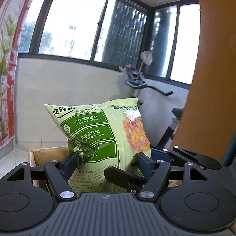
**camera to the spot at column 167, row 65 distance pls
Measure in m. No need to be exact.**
The depth is 1.6 m.

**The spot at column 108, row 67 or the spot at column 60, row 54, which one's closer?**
Closer: the spot at column 60, row 54

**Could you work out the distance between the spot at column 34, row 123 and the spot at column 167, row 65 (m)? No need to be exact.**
I'd say 1.8 m.

